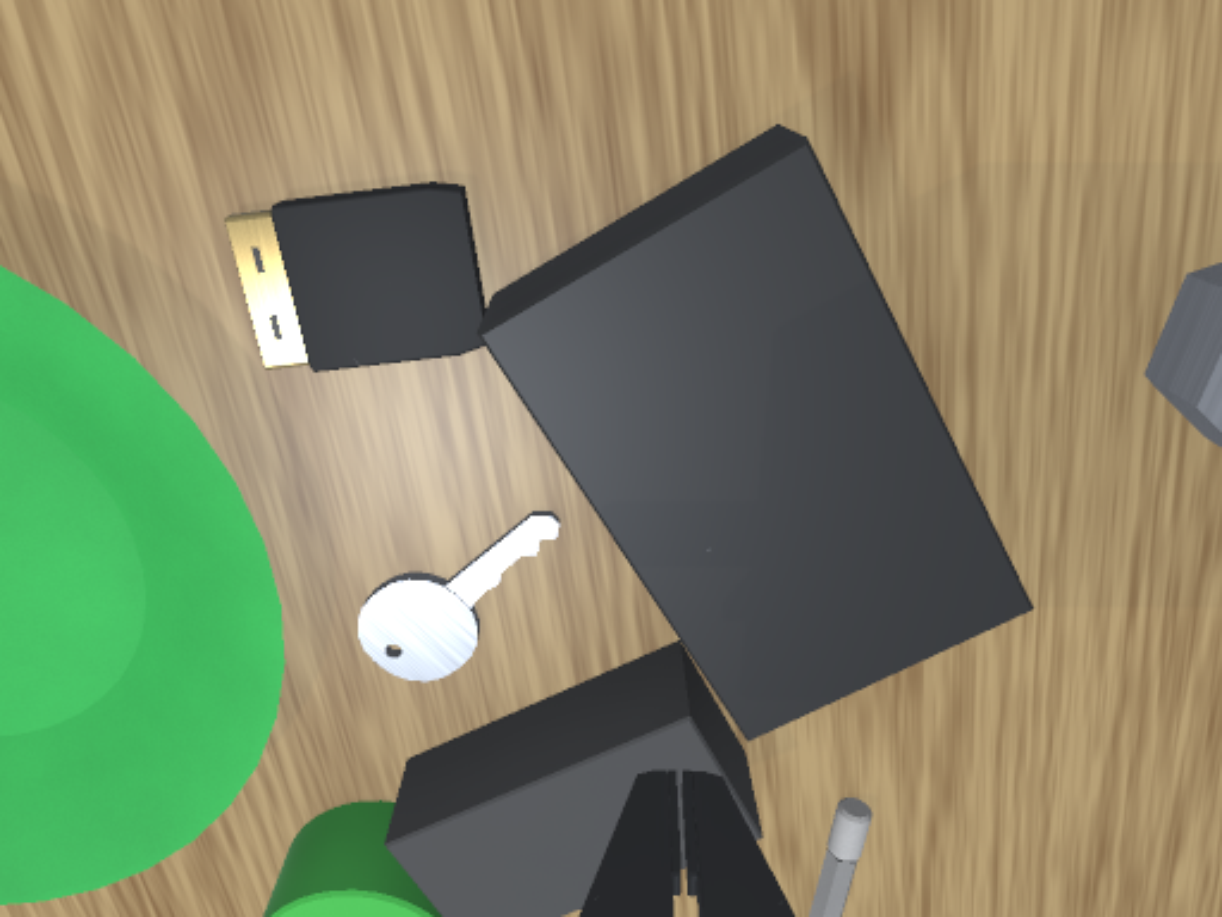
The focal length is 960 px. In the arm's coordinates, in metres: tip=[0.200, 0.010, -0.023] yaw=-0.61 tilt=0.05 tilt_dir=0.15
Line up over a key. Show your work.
Key: at (442, 607)
Where the gripper would land: (655, 563)
Gap right in the picture ≈ -0.050 m
Gap up in the picture ≈ -0.009 m
Picture right, in the arm's axes = (cos(yaw), sin(yaw)) = (cos(-0.61), sin(-0.61)) = (0.820, -0.573)
Picture up, in the arm's axes = (-sin(yaw), cos(yaw)) = (0.573, 0.820)
Move = gap right × picture right + gap up × picture up = -0.050 × (0.820, -0.573) + (-0.009) × (0.573, 0.820) = (-0.046, 0.021) m
Target = tip + move = (0.200, 0.010) + (-0.046, 0.021) = (0.154, 0.031) m
Distance to move = √((-0.046)² + 0.021²) = 0.051 m
Lined up to begin with (within 0.02 m)? 0.051 ≥ 0.02, so no
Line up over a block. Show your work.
Block: at (557, 789)
Where the gripper would land: (655, 563)
Gap right in the picture ≈ -0.022 m
Gap up in the picture ≈ -0.040 m
Picture right, in the arm's axes = (cos(yaw), sin(yaw)) = (cos(-0.61), sin(-0.61)) = (0.820, -0.573)
Picture up, in the arm's axes = (-sin(yaw), cos(yaw)) = (0.573, 0.820)
Move = gap right × picture right + gap up × picture up = -0.022 × (0.820, -0.573) + (-0.040) × (0.573, 0.820) = (-0.041, -0.020) m
Target = tip + move = (0.200, 0.010) + (-0.041, -0.020) = (0.159, -0.010) m
Distance to move = √((-0.041)² + (-0.020)²) = 0.046 m
Lined up to begin with (within 0.02 m)? 0.046 ≥ 0.02, so no
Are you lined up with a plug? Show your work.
Plug: at (361, 278)
Where the gripper would land: (655, 563)
Gap right in the picture ≈ -0.060 m
Gap up in the picture ≈ 0.069 m
Picture right, in the arm's axes = (cos(yaw), sin(yaw)) = (cos(-0.61), sin(-0.61)) = (0.820, -0.573)
Picture up, in the arm's axes = (-sin(yaw), cos(yaw)) = (0.573, 0.820)
Move = gap right × picture right + gap up × picture up = -0.060 × (0.820, -0.573) + 0.069 × (0.573, 0.820) = (-0.010, 0.091) m
Target = tip + move = (0.200, 0.010) + (-0.010, 0.091) = (0.190, 0.101) m
Distance to move = √((-0.010)² + 0.091²) = 0.092 m
Lined up (within 0.02 m)? 0.092 ≥ 0.02, so no
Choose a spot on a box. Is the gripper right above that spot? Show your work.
Box: at (757, 435)
Where the gripper would land: (655, 563)
Gap right in the picture ≈ 0.016 m
Gap up in the picture ≈ 0.045 m
Picture right, in the arm's axes = (cos(yaw), sin(yaw)) = (cos(-0.61), sin(-0.61)) = (0.820, -0.573)
Picture up, in the arm's axes = (-sin(yaw), cos(yaw)) = (0.573, 0.820)
Move = gap right × picture right + gap up × picture up = 0.016 × (0.820, -0.573) + 0.045 × (0.573, 0.820) = (0.039, 0.028) m
Target = tip + move = (0.200, 0.010) + (0.039, 0.028) = (0.239, 0.038) m
Distance to move = √(0.039² + 0.028²) = 0.048 m
Lined up (within 0.02 m)? 0.048 ≥ 0.02, so no
